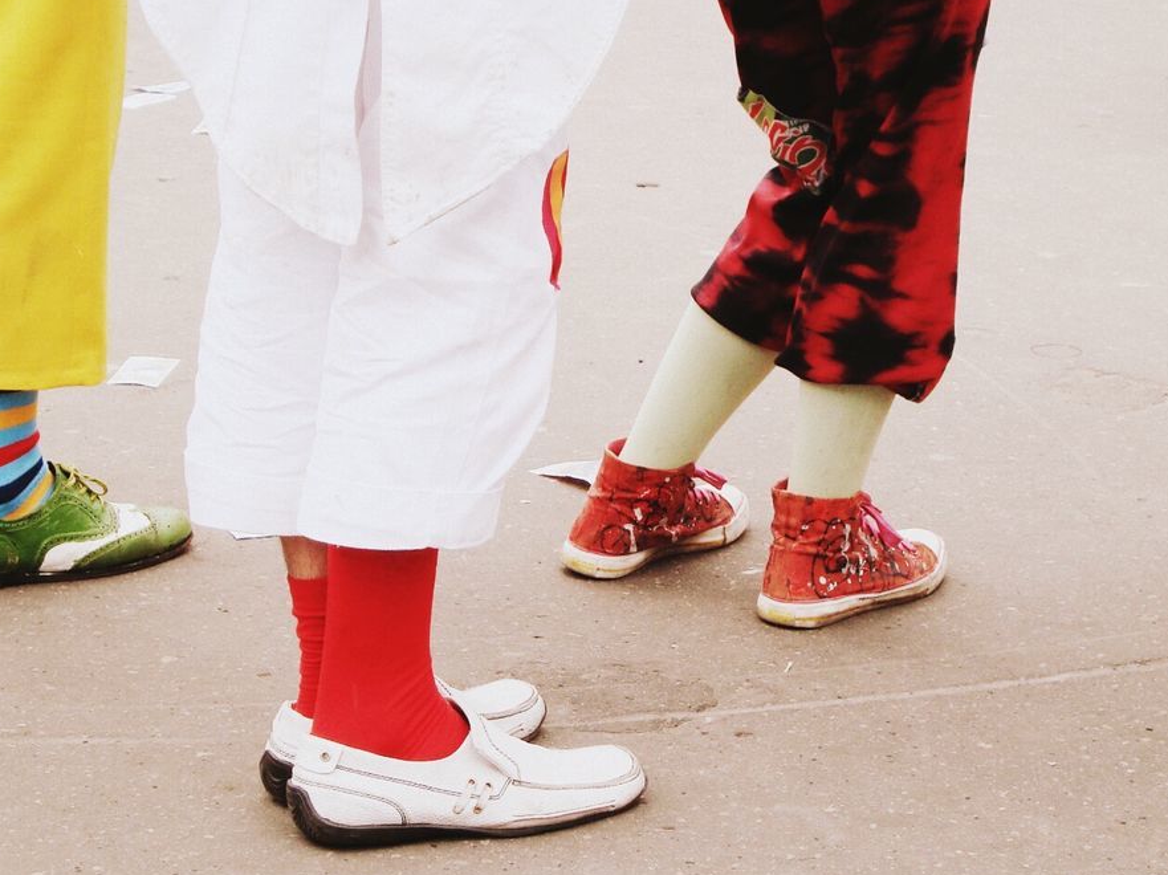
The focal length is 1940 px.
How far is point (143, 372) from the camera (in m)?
3.16
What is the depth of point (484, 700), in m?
2.08
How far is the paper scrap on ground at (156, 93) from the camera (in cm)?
497.7
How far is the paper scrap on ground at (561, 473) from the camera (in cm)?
283.0
